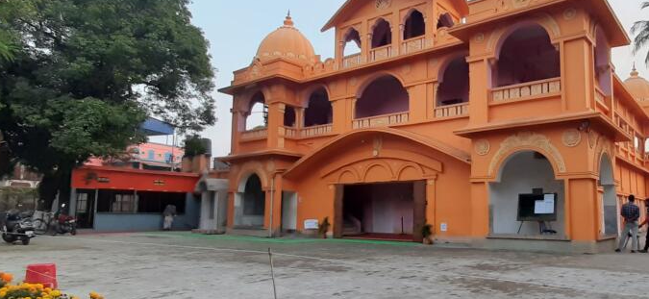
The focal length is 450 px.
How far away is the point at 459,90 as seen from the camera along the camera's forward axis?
716 inches

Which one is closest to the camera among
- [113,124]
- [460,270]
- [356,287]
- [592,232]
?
[356,287]

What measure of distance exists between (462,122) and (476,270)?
326 inches

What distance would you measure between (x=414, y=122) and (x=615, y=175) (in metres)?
7.49

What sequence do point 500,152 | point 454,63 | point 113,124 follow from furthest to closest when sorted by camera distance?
point 113,124, point 454,63, point 500,152

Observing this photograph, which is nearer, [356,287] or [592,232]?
[356,287]

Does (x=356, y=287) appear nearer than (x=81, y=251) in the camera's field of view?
Yes

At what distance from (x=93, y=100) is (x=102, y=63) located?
2032 millimetres

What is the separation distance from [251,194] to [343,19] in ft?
31.6

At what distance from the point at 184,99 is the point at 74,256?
1535 cm

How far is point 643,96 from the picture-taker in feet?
74.8

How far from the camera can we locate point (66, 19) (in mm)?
21901

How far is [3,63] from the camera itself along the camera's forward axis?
845 inches

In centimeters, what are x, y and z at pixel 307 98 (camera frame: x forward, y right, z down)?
(2176, -60, -234)

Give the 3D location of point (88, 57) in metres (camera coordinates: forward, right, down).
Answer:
(21.45, -9.67, -3.82)

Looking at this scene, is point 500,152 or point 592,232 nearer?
point 592,232

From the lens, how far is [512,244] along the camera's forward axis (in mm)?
12312

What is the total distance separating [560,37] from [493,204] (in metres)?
5.28

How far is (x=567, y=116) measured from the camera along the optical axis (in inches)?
448

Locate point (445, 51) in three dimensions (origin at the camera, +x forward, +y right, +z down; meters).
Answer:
(16.07, 4.48, -3.54)

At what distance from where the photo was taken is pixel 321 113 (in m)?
24.0

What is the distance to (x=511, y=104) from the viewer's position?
13.3 meters

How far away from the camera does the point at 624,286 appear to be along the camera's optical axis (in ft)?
19.5
